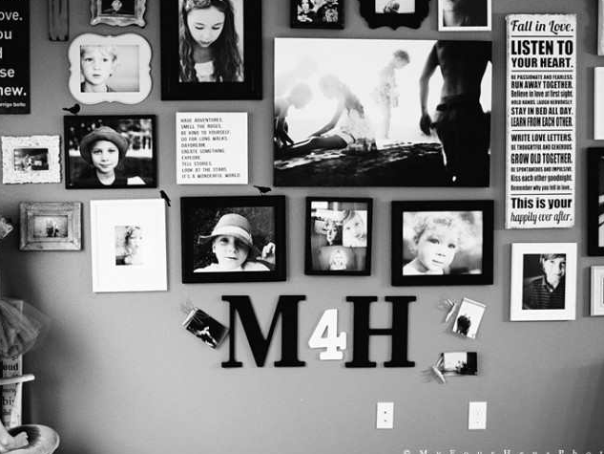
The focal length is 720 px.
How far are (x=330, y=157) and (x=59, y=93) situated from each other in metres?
1.12

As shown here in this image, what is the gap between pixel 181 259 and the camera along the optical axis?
294 cm

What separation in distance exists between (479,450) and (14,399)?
1.94m

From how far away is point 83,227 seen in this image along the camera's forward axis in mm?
2893

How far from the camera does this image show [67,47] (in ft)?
9.38

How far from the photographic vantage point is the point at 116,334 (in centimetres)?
292

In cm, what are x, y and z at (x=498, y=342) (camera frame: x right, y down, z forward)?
(82, 49, 310)

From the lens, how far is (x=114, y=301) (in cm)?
291

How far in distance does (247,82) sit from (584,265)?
1.60 meters

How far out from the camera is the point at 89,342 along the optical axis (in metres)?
2.91

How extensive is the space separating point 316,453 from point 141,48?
1.82 metres

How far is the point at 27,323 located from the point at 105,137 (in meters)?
0.80

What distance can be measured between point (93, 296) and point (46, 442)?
0.61 m

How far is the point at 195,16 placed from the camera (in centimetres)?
290

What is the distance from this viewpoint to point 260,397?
299 centimetres

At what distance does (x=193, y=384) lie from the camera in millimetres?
2960

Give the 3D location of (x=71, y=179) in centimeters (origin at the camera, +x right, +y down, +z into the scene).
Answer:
(-93, -19, 287)

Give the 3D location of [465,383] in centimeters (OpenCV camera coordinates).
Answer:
(68, 66, 308)
